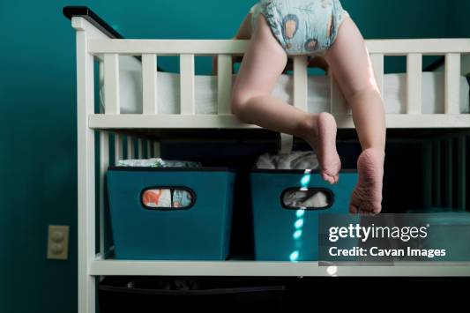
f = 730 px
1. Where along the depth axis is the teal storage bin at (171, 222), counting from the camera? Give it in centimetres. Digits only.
154.7
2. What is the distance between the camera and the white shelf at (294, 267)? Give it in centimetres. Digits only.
154.5
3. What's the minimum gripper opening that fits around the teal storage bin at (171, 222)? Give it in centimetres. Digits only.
25.5
